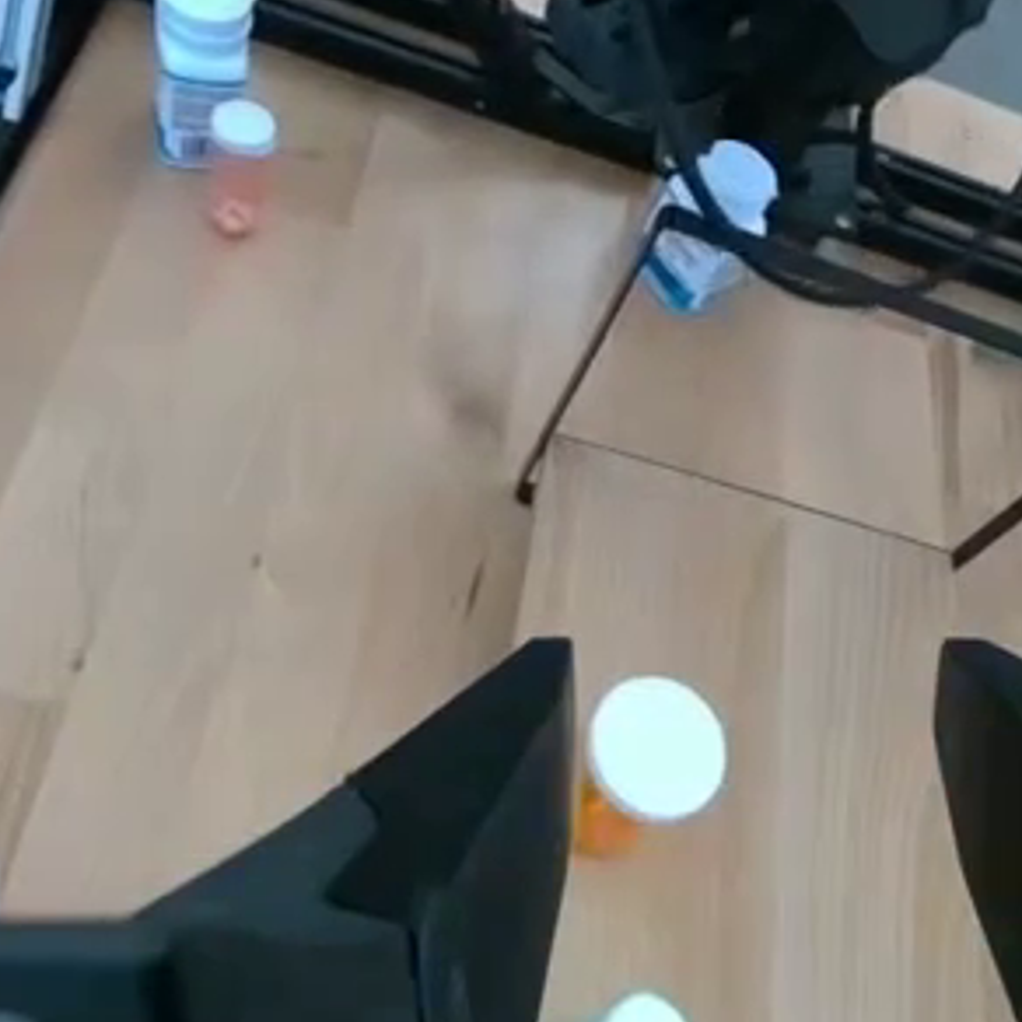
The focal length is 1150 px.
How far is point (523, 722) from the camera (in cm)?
8.7
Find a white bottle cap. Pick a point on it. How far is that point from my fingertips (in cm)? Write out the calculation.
Where the fingertips would meet: pixel (747, 705), depth ≈ 10.9 cm
White bottle cap: pixel (656, 729), depth ≈ 35.9 cm
Forward = object depth - fingertip depth = 35.9 - 10.9 = 25.0 cm
Right of the fingertips ≈ -0.4 cm
Down from the fingertips ≈ 5.0 cm
Distance = √(forward² + right² + down²) = √(25.0² + (-0.4)² + 5.0²) = 25.5 cm
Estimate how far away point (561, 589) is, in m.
0.45
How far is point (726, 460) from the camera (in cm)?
57.3
